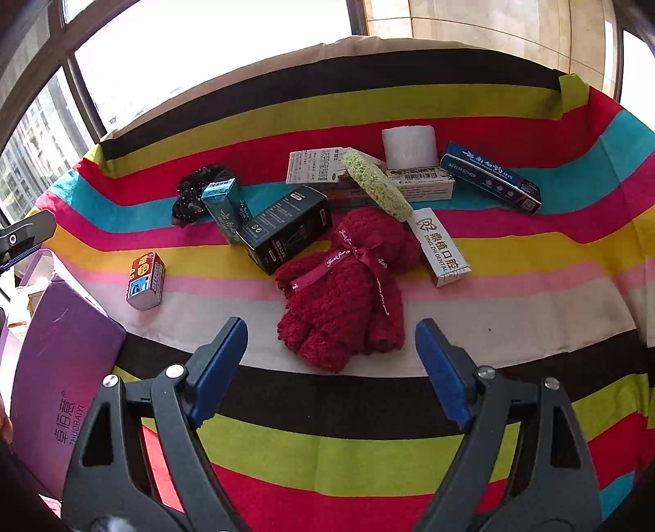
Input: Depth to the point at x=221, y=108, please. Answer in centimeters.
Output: 26.9 centimeters
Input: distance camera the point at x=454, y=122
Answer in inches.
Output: 9.1 inches
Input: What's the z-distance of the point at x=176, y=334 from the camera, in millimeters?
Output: 211 millimeters
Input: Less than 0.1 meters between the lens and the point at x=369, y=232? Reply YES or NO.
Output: NO
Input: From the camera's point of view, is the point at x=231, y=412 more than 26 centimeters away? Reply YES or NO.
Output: NO
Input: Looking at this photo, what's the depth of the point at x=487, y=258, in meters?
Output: 0.201 meters
